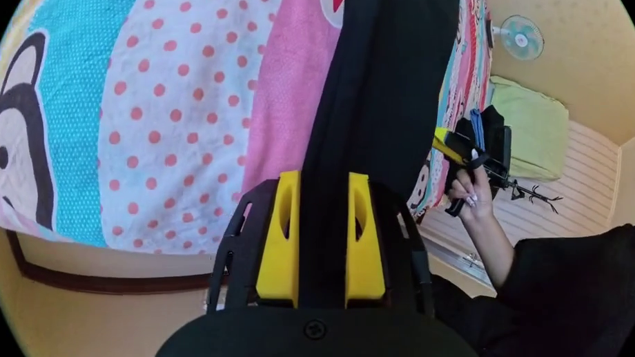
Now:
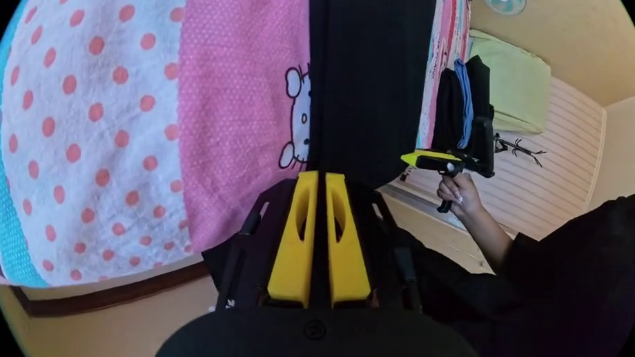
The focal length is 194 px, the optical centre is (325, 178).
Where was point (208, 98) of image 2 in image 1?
[267, 143]
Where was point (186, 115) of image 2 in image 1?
[252, 151]
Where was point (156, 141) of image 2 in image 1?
[230, 164]
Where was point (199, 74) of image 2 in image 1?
[264, 127]
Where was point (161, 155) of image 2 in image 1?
[231, 174]
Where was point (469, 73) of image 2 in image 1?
[484, 123]
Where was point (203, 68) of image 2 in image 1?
[266, 123]
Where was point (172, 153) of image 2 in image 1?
[238, 174]
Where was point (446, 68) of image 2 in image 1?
[462, 117]
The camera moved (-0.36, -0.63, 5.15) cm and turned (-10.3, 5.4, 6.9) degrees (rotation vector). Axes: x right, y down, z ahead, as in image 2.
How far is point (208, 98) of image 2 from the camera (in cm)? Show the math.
Match in image 1: (267, 143)
Lens distortion: too large to triangulate
Estimated depth: about 8.3 cm
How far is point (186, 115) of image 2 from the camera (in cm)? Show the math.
Match in image 1: (252, 151)
Lens distortion: too large to triangulate
Estimated depth: about 7.8 cm
